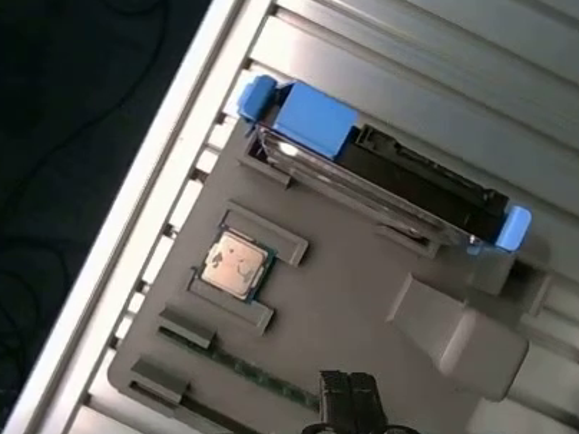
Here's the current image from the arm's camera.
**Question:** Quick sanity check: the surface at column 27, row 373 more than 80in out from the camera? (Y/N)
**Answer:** N

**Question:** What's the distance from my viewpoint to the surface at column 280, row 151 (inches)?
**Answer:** 8.8in

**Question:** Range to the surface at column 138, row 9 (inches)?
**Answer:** 45.8in

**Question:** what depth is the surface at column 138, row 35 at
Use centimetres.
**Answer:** 116.4cm

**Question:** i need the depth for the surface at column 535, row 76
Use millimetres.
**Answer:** 364mm

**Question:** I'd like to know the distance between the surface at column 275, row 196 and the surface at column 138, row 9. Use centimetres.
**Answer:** 95.9cm

